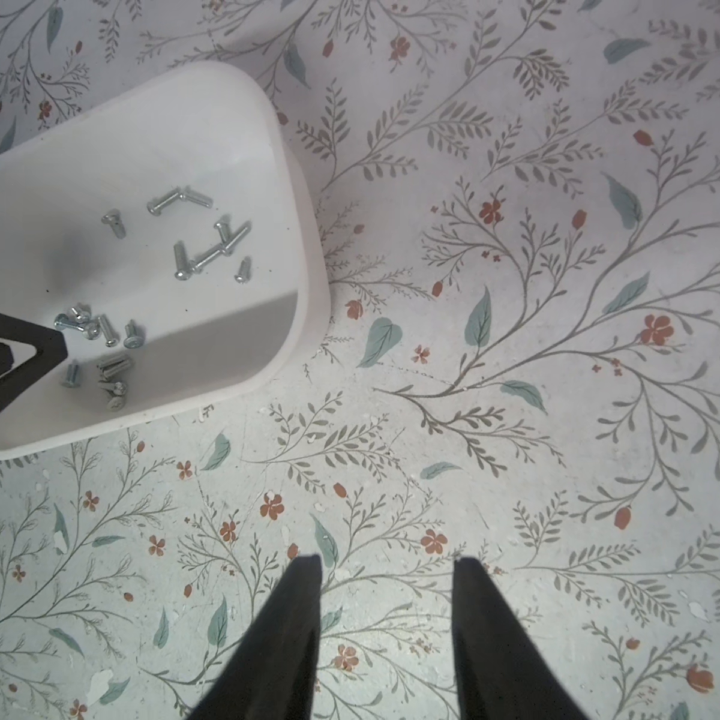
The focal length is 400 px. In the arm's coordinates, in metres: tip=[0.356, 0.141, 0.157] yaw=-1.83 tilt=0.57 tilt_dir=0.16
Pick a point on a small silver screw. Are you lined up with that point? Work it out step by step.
Small silver screw: pixel (134, 338)
Going straight down, the gripper lands at: (448, 460)
Error right in the image ≈ -0.216 m
Error up in the image ≈ 0.068 m
Image right, in the arm's axes = (cos(yaw), sin(yaw)) = (cos(-1.83), sin(-1.83)) = (-0.256, -0.967)
Image up, in the arm's axes = (-sin(yaw), cos(yaw)) = (0.967, -0.256)
Move = error right * image right + error up * image up = -0.216 * (-0.256, -0.967) + 0.068 * (0.967, -0.256) = (0.121, 0.191) m
Target = tip + move = (0.356, 0.141) + (0.121, 0.191) = (0.477, 0.332) m
Length of the move = sqrt(0.121^2 + 0.191^2) = 0.226 m
Lined up (within 0.02 m)? 0.226 >= 0.02, so no
